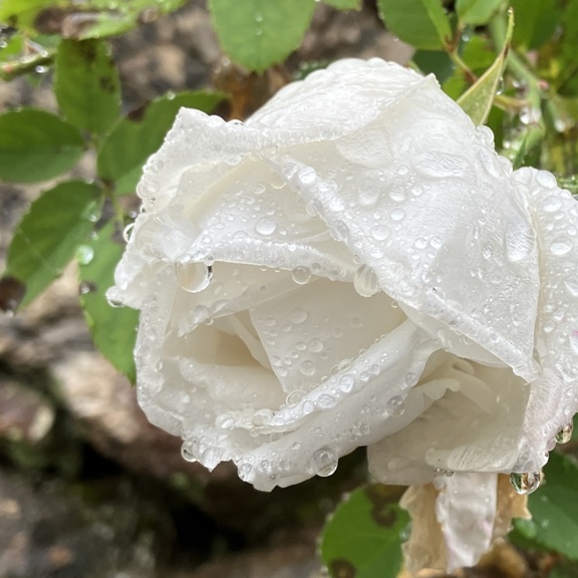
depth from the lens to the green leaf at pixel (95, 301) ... 14.2 cm
